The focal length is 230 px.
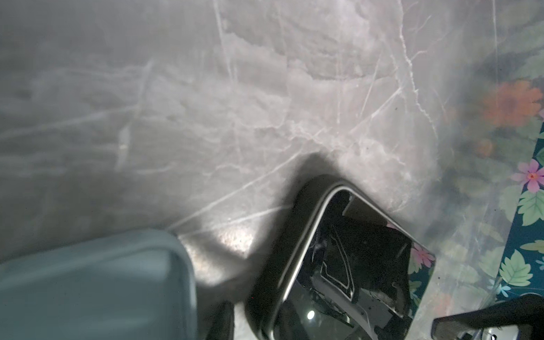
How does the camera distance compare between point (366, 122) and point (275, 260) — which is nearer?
point (275, 260)

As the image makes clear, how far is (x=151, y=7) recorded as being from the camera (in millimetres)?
60

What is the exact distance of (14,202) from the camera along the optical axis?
0.049 metres

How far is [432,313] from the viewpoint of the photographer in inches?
11.19

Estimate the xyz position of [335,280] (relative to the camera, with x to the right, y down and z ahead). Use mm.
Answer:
(30, 51, 113)

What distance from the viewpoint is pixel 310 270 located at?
0.331ft

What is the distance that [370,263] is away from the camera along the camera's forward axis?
130mm

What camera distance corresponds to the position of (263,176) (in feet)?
0.303

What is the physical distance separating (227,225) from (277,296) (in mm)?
34

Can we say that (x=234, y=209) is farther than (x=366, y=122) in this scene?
No

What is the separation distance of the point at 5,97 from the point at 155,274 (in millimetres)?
56

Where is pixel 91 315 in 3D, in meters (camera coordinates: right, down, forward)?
(-0.052, 0.040, 0.063)

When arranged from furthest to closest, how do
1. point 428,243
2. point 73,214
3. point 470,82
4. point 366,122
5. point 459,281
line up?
point 459,281, point 428,243, point 470,82, point 366,122, point 73,214

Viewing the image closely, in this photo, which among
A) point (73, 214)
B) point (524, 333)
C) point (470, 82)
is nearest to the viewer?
point (73, 214)

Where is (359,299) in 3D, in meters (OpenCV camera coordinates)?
(0.047, 0.066, 0.128)

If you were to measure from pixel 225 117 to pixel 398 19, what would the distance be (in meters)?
0.109

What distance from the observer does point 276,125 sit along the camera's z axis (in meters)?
0.092

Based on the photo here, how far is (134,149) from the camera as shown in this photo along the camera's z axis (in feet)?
0.206

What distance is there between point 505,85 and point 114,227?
36.6 cm

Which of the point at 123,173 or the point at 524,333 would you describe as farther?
the point at 524,333

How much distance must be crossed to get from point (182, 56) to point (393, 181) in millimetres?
146

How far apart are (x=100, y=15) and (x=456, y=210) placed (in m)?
0.316

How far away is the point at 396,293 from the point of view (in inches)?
6.08
